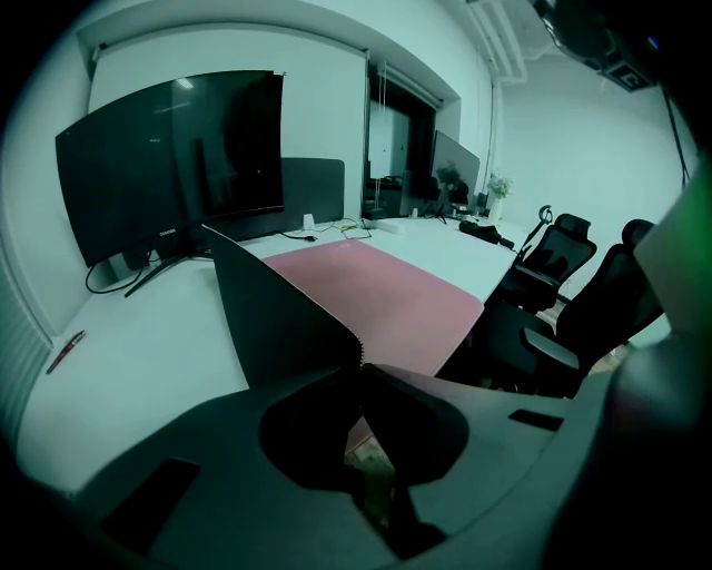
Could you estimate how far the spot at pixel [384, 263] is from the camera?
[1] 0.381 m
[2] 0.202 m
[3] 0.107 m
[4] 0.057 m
1
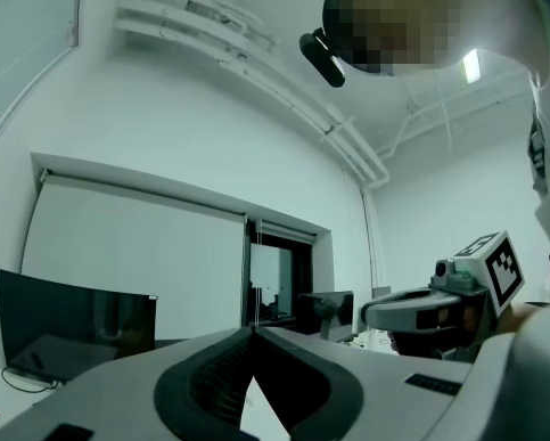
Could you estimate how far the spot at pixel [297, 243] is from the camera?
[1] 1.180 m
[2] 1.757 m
2
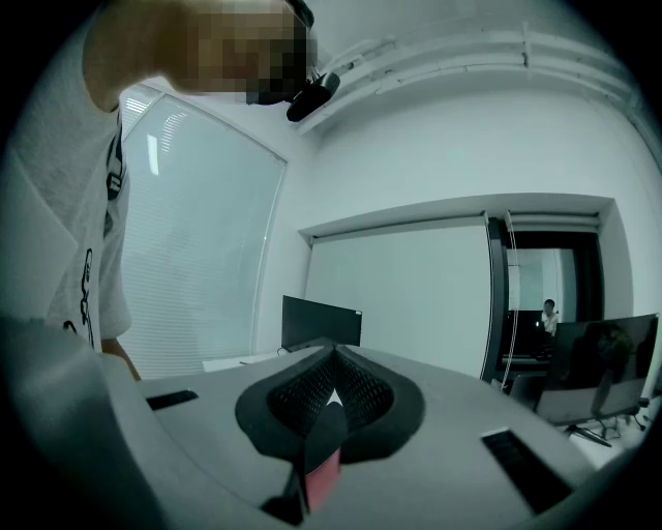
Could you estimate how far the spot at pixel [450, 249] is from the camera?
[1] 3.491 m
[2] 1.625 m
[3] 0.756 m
3
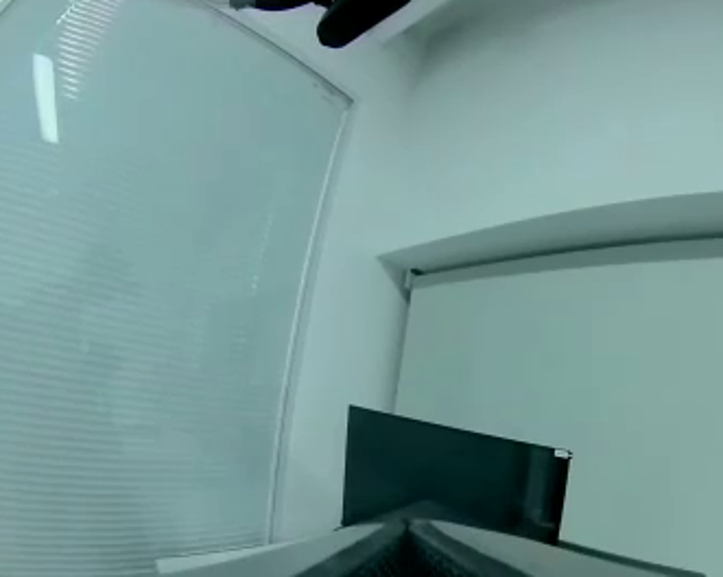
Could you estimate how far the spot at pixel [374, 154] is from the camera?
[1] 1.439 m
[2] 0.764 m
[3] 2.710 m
1
